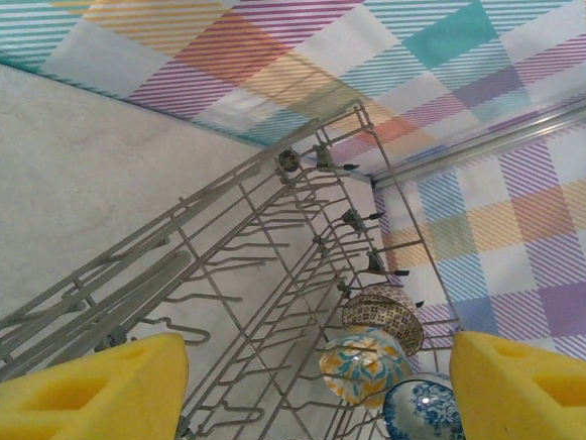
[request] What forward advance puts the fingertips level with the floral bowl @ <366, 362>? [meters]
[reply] 0.266 m
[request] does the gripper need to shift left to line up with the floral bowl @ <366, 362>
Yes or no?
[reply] No
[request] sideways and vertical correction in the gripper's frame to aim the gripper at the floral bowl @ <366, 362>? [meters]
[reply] Right 0.060 m, down 0.299 m
